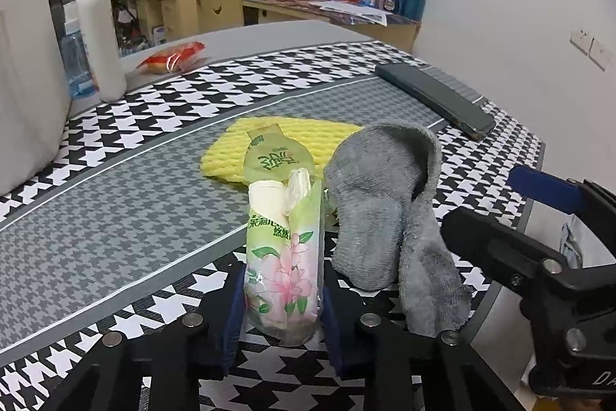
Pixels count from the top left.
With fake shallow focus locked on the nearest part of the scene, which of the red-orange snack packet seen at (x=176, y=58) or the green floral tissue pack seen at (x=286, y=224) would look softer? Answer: The red-orange snack packet.
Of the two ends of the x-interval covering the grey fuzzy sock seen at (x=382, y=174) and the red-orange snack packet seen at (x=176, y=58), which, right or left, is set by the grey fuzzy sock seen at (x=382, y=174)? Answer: Right.
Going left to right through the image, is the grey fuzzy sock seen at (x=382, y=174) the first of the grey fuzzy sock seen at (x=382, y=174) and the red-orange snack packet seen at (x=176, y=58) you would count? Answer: No.
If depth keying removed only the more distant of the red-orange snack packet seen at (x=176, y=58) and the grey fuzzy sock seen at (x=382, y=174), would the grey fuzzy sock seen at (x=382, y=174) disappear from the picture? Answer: No.
